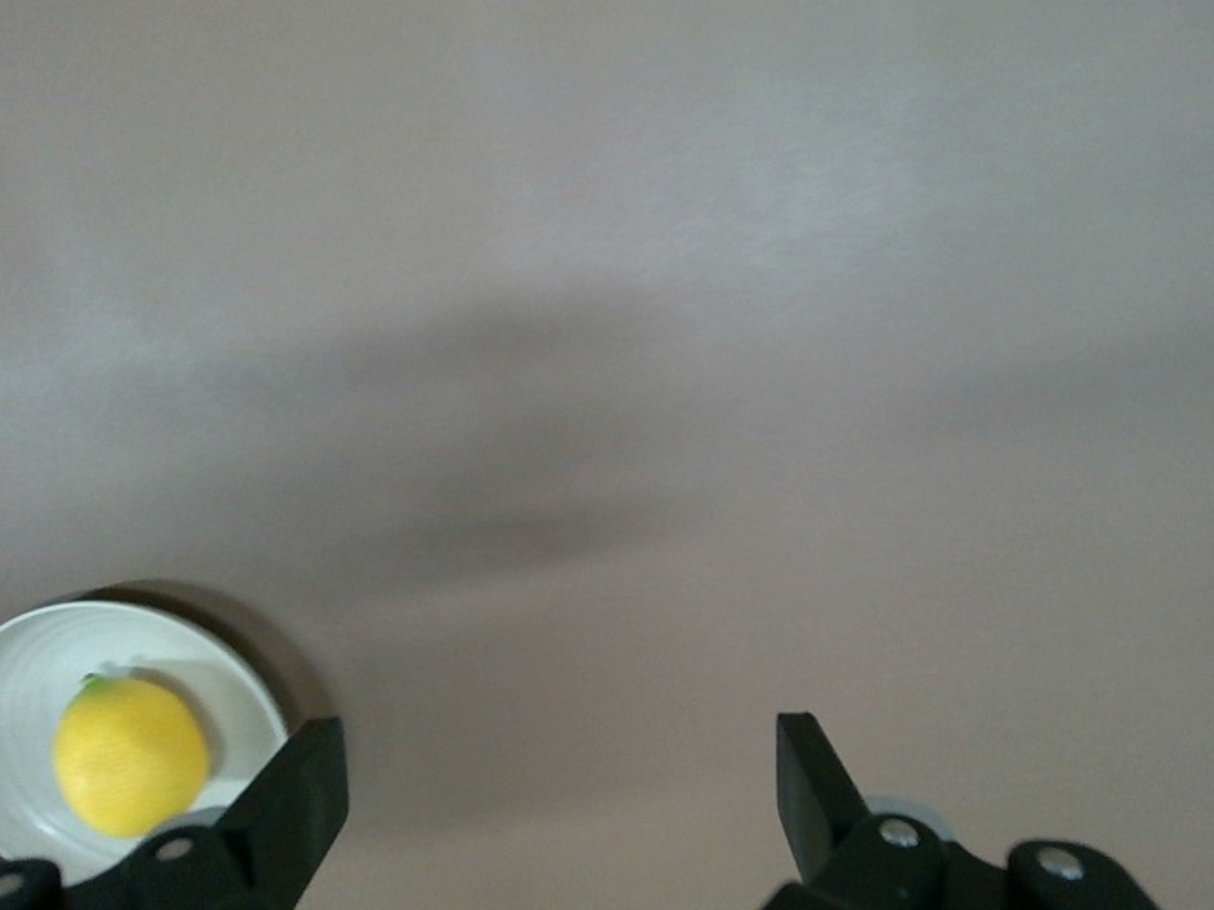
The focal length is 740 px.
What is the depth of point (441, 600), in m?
0.410
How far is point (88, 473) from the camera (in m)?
0.399
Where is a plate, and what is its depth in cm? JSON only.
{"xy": [38, 655], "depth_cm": 41.2}
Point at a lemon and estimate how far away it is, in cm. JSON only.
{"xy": [129, 755], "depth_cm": 37.4}
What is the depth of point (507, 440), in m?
0.385
